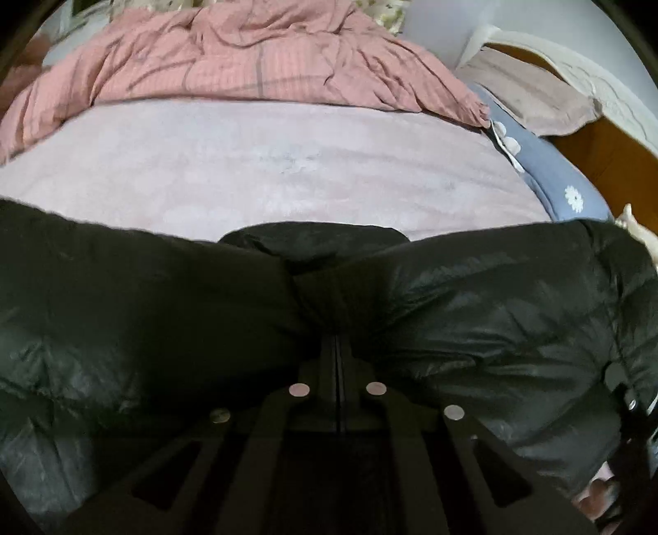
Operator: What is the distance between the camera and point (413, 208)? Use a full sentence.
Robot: From where the picture was taken, point (413, 208) is about 22.0 cm away.
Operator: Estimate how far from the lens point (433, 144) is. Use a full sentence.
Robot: Along the camera's viewing axis, point (433, 144) is 32.4 cm out.
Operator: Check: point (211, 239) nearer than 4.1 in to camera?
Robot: no
